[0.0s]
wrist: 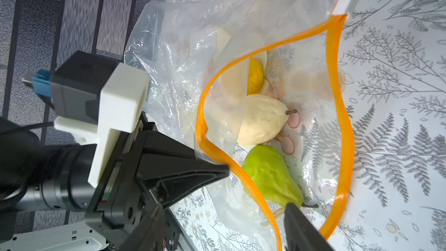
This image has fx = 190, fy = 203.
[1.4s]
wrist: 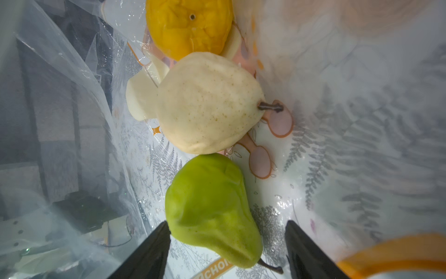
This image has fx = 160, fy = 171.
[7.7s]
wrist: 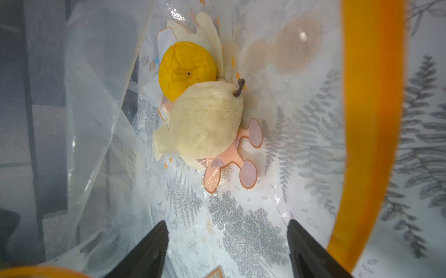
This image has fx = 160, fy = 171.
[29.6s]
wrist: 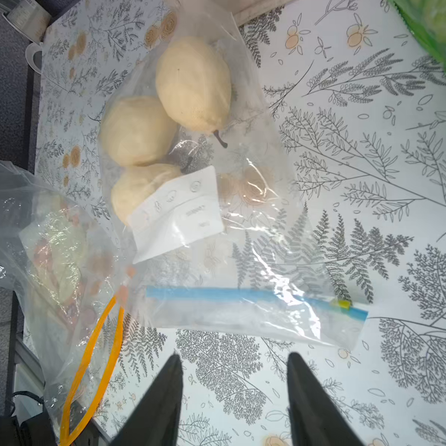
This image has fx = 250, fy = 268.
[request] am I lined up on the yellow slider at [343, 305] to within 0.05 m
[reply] Nope.
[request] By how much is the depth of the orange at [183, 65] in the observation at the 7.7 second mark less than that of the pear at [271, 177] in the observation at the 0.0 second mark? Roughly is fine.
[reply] 0.08 m.
